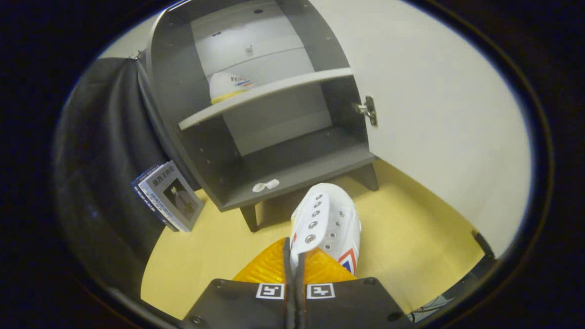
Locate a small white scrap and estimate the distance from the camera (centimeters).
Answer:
(263, 186), 32.5 centimeters

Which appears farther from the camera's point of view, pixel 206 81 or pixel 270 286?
pixel 206 81

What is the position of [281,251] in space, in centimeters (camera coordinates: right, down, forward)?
(-0.9, 8.0, 11.4)

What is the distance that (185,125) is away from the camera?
0.232 m

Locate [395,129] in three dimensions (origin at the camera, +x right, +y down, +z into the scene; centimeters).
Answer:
(16.0, -6.5, 21.6)

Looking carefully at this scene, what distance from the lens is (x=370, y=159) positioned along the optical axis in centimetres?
30.9

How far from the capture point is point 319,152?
1.295 feet

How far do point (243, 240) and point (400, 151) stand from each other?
0.408 meters

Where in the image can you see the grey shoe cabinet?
(181, 104)

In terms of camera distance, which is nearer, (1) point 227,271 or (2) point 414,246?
(2) point 414,246

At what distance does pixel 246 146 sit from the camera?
547 mm

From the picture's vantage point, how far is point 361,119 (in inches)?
13.21

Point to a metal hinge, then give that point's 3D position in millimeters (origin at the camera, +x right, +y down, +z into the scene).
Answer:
(367, 109), at (137, -119, 264)

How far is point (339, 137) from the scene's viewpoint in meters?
0.447

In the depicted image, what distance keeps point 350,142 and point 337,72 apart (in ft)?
0.691

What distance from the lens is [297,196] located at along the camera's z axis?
1.498 ft

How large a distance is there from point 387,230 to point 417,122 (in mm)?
243

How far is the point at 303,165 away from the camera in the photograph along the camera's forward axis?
0.358 meters

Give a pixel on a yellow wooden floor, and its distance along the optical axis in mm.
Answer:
(411, 239), 222 mm

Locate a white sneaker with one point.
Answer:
[327, 224]

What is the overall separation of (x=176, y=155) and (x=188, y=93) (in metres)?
0.472

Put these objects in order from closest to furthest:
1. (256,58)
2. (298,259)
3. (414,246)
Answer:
(298,259), (414,246), (256,58)

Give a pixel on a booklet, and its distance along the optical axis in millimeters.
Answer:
(169, 195), 405 millimeters
